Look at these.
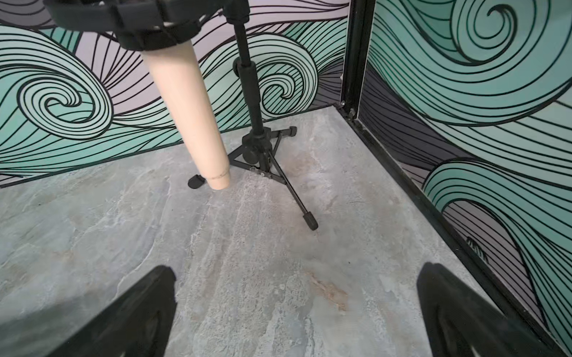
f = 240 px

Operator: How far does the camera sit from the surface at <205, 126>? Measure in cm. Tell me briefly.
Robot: Maybe 22.1 centimeters.
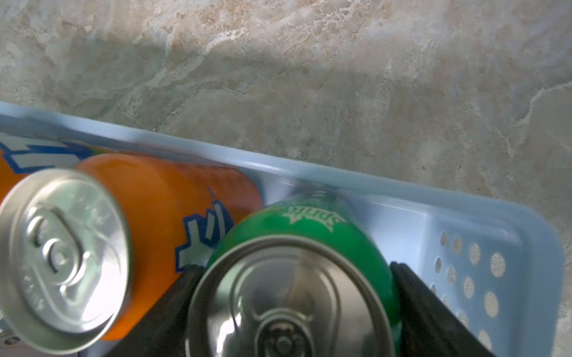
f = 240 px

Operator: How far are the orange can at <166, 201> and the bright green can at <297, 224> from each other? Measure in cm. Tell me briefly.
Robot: 5.4 centimeters or so.
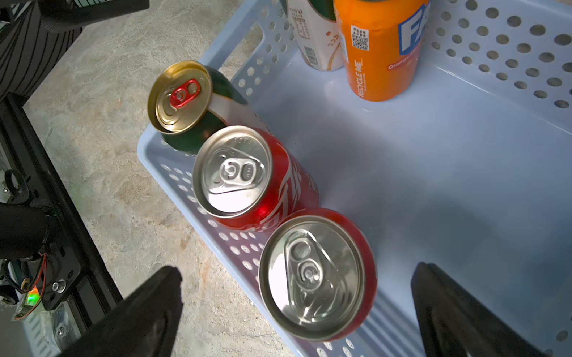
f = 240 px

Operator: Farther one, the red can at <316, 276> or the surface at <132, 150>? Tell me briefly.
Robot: The surface at <132, 150> is deeper.
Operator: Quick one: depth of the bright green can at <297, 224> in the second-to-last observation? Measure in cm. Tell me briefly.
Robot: Roughly 7.2 centimeters from the viewpoint.
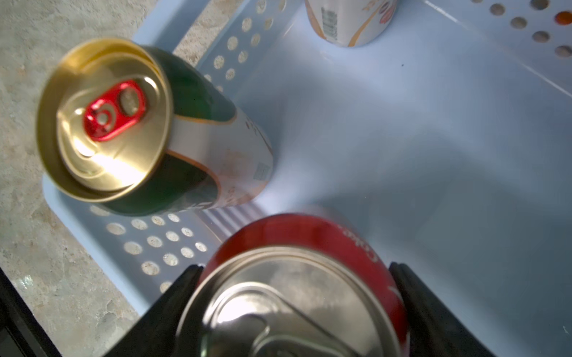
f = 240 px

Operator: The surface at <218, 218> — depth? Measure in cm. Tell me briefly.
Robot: The camera is 19.2 centimeters from the surface at <218, 218>.
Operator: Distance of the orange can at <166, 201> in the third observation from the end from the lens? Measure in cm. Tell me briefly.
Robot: 9.4 centimeters.
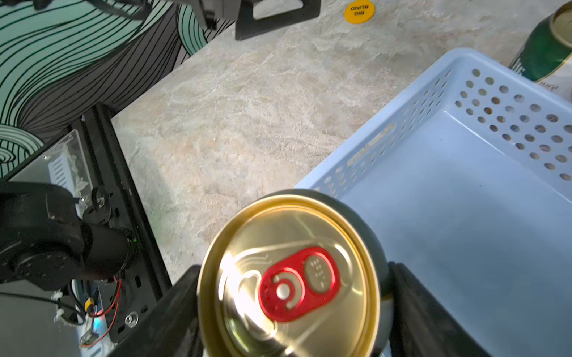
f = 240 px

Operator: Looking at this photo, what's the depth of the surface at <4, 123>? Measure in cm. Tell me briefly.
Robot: About 45.6 centimeters from the camera.
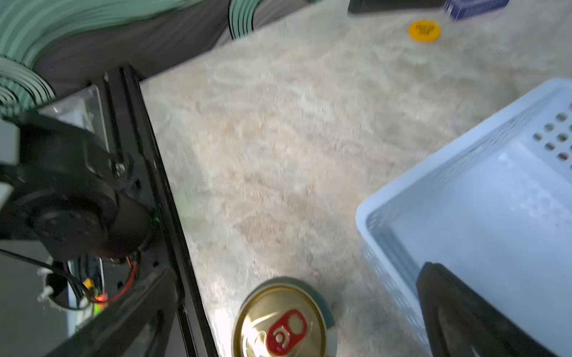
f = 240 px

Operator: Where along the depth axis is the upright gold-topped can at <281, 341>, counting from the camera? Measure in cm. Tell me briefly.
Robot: 17.2 centimeters, roughly.
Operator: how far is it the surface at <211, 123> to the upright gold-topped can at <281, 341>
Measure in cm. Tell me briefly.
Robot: About 31.9 centimeters apart.
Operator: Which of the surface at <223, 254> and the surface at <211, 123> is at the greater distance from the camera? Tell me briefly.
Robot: The surface at <211, 123>.
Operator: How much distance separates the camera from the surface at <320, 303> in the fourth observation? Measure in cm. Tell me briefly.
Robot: Roughly 6.1 centimeters from the viewpoint.
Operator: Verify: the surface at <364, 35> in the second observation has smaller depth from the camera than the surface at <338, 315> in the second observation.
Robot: no
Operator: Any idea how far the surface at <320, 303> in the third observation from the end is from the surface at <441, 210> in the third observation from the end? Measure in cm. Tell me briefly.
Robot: Just about 14.1 centimeters.
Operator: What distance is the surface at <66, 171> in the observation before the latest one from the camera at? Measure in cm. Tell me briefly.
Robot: I'd say 46.5 centimeters.
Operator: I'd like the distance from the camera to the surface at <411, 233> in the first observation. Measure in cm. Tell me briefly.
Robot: Depth: 32.3 centimeters.
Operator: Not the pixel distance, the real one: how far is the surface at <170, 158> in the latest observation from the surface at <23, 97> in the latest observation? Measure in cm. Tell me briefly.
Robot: It's about 31.8 centimeters.
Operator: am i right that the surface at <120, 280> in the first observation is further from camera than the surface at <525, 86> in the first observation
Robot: yes
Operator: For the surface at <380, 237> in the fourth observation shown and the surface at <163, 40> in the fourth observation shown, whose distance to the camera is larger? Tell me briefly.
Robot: That's the surface at <380, 237> in the fourth observation shown.
